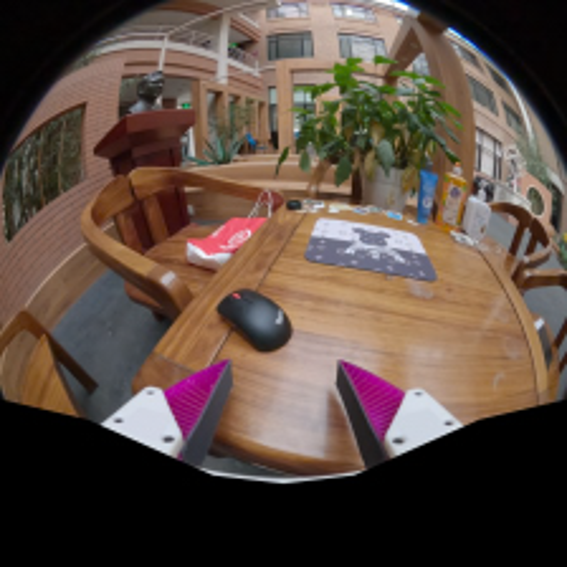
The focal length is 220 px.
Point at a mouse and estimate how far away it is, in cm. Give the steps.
Location: (254, 315)
Edge pixels: (242, 332), (273, 302)
Apparent size = √((273 - 242)² + (332 - 302)²) = 43 px
True size ≈ 5.0 cm
Depth = focal length × true size / apparent size = 220 × 5.0 / 43 = 25.6 cm
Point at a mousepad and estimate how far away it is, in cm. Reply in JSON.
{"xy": [335, 244], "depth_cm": 42.6}
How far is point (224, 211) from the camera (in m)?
1.90
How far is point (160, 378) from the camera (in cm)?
20.2
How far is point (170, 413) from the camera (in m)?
0.08
